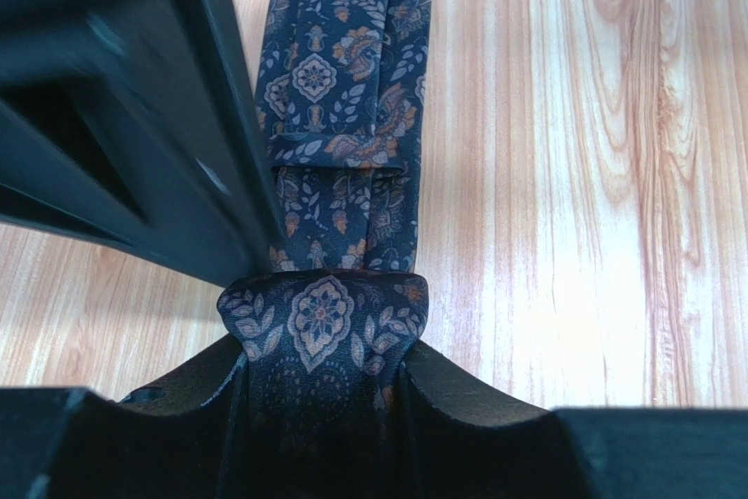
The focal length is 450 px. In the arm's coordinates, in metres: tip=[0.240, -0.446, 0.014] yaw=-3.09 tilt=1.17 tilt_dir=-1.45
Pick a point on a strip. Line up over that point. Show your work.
Strip: pixel (339, 94)
Spot straight below the gripper: (322, 312)
Error right in the picture: about 0.008 m
Error up in the picture: about 0.070 m
Picture right, in the arm's axes = (cos(yaw), sin(yaw)) = (cos(-3.09), sin(-3.09)) = (-0.999, -0.052)
Picture up, in the arm's axes = (-sin(yaw), cos(yaw)) = (0.052, -0.999)
Move = error right * picture right + error up * picture up = 0.008 * (-0.999, -0.052) + 0.070 * (0.052, -0.999) = (-0.004, -0.070) m
Goal = tip + move = (0.240, -0.446) + (-0.004, -0.070) = (0.236, -0.516) m
Length of the move = sqrt((-0.004)^2 + (-0.070)^2) = 0.070 m
Lined up to begin with (within 0.02 m)? 0.070 >= 0.02, so no
